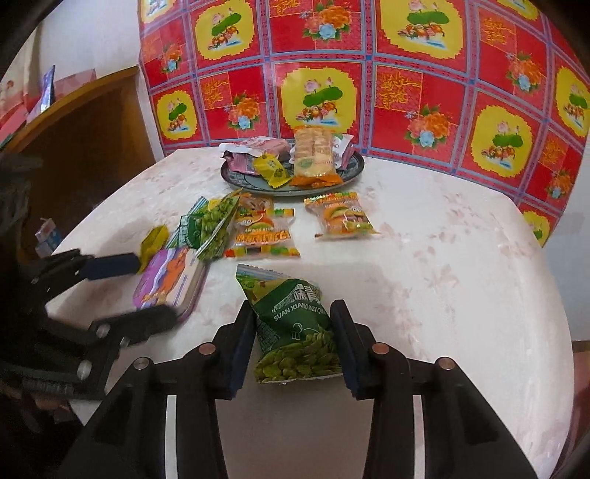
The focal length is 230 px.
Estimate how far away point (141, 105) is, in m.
0.353
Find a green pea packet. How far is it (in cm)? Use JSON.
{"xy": [294, 325], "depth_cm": 8.8}
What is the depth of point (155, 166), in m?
0.346
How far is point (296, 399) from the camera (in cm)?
9.7
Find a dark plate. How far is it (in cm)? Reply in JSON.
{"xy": [353, 165], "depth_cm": 25.9}
